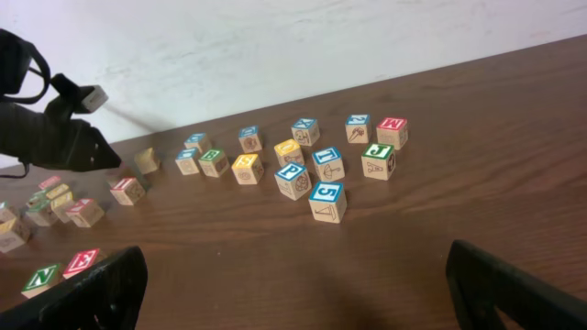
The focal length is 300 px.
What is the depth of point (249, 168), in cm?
39.2
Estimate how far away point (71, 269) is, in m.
0.313
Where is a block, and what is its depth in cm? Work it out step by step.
Location: (392, 127)
Edges: (377, 133), (407, 133)
Size in the image = 407 - 377 = 30 px
Physical size ~ 3.8 cm
Depth = focal length * physical size / size in the image = 300 * 3.8 / 30 = 38.0 cm
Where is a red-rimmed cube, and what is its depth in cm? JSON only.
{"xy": [86, 258], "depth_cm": 32.1}
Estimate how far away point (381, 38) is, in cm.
54.1
